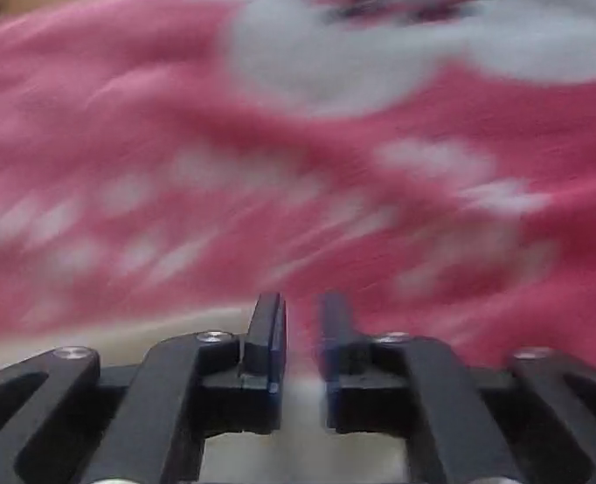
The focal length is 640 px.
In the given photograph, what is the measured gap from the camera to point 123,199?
23.5 centimetres

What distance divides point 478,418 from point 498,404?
13 mm

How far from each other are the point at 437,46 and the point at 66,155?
0.523 ft

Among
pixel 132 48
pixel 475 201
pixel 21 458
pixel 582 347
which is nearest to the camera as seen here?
pixel 21 458

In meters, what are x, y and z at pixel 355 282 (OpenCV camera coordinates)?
(0.017, 0.012, 0.198)

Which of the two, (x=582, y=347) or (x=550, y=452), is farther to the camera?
(x=582, y=347)

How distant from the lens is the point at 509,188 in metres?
0.21

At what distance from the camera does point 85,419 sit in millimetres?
86

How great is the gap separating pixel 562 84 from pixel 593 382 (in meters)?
0.18

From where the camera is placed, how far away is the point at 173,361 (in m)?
0.10

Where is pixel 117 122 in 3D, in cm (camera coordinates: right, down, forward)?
(-7.5, -4.8, 26.2)

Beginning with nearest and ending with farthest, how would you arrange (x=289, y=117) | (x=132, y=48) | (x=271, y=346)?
(x=271, y=346)
(x=289, y=117)
(x=132, y=48)

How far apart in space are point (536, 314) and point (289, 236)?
0.08m

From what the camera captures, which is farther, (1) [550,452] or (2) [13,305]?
(2) [13,305]

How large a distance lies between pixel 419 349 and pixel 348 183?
12.4cm

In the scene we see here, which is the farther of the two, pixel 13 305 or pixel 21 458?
pixel 13 305

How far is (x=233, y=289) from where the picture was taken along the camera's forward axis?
203 mm

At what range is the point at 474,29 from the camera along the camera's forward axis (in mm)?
260

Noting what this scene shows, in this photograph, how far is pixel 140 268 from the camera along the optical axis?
21.4cm

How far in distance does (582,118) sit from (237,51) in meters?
0.15

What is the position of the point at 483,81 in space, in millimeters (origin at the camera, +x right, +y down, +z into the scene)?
(72, -61, 240)

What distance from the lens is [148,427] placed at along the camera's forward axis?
0.08 m

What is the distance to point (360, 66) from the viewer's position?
0.842 feet
